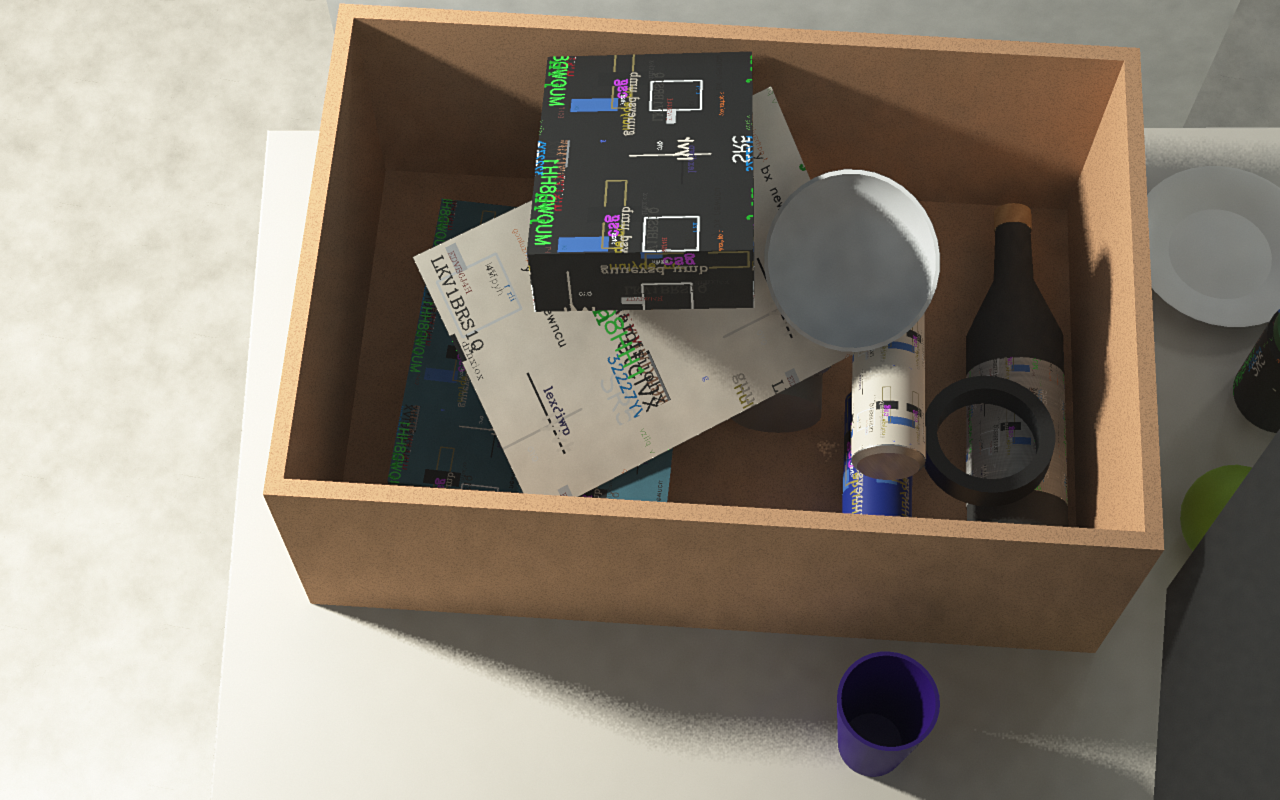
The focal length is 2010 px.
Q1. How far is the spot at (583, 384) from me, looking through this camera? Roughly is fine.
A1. about 1.5 m

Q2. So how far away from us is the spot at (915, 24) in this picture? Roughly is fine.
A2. about 2.2 m

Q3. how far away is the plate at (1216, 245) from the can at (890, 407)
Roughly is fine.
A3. about 0.4 m

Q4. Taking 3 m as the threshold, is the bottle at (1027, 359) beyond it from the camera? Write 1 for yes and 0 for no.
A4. 0

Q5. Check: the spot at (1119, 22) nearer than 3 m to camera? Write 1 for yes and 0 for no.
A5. 1

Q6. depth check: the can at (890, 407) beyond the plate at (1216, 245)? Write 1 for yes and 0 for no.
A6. 0

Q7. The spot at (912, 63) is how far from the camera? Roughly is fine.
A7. about 1.5 m

